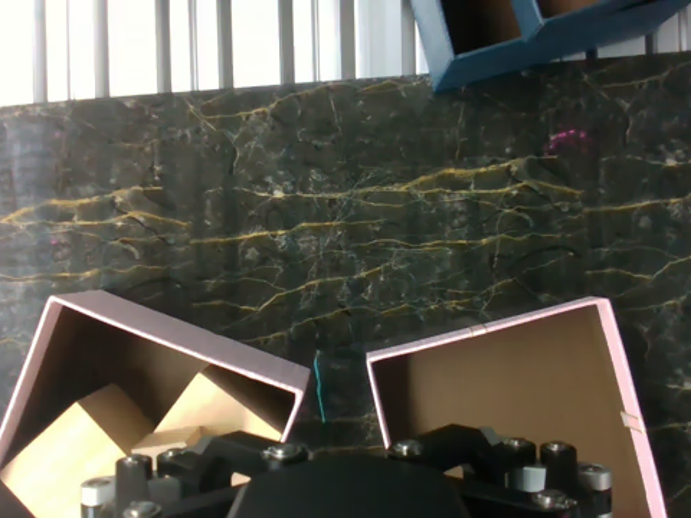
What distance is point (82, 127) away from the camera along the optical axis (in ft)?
1.399

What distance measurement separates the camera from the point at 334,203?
42.7cm

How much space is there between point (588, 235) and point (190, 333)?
10.42 inches

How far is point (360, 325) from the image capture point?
1.405 feet

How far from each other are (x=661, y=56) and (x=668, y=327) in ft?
0.589

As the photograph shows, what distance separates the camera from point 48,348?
37.3 centimetres

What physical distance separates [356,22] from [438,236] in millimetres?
152

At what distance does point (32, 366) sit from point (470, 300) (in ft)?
0.867

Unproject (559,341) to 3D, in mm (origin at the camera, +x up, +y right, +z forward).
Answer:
(-54, 140, 425)

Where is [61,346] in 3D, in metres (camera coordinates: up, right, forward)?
(-0.052, -0.170, 0.395)

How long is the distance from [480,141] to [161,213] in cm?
21.4

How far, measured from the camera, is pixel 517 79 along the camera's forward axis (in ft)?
1.405

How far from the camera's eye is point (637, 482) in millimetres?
426

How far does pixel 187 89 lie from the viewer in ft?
1.405

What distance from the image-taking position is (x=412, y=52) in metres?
0.430

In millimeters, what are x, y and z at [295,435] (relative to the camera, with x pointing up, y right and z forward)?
(-116, -33, 429)

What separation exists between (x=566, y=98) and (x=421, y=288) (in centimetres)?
15.9

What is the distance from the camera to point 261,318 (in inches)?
16.85
